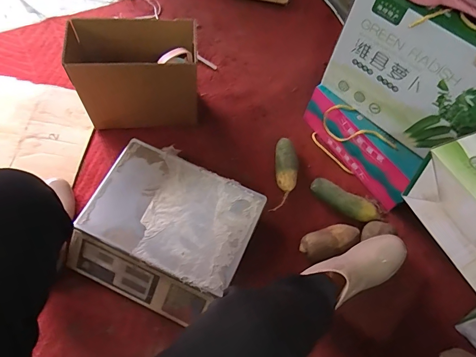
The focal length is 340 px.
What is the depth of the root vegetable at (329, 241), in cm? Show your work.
Opposite edges: (300, 251), (359, 231)
Real size ≈ 14.1 cm
Apparent size = √((359 − 300)² + (251 − 231)²) = 62 px
Distance = focal length × real size ÷ apparent size = 340 × 14.1 ÷ 62 = 77.3 cm
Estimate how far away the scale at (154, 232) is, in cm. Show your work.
Opposite edges: (90, 197), (236, 269)
Real size ≈ 34.9 cm
Apparent size = √((236 − 90)² + (269 − 197)²) = 163 px
Distance = focal length × real size ÷ apparent size = 340 × 34.9 ÷ 163 = 72.8 cm
